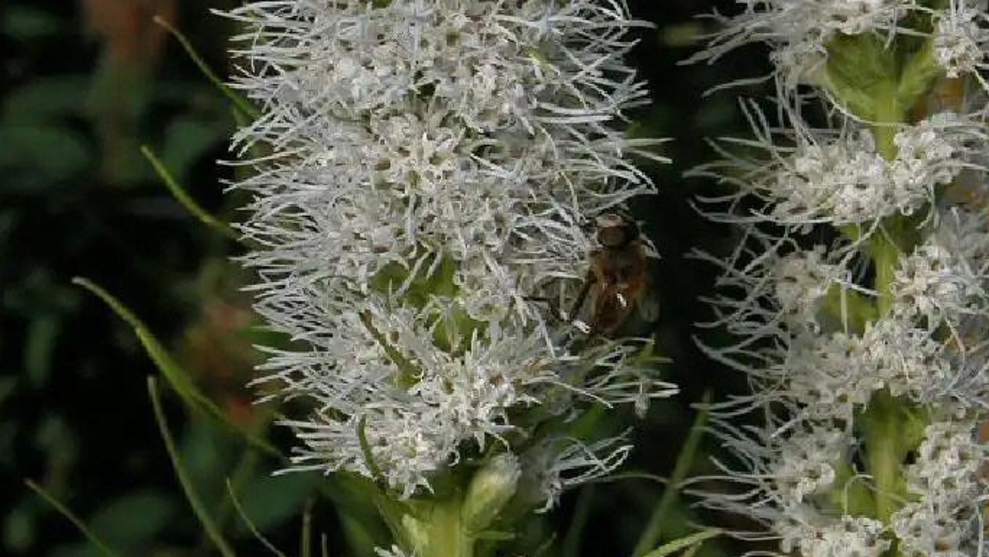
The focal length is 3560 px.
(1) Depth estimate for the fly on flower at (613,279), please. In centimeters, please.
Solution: 34.7cm
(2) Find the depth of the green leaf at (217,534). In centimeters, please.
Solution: 34.2cm
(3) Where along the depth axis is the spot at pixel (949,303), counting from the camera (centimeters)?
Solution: 34.1cm
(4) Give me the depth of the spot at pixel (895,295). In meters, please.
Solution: 0.344m
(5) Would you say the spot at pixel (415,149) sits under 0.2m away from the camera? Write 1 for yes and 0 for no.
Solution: 0
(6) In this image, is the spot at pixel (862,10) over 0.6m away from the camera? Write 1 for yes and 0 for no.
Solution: 0
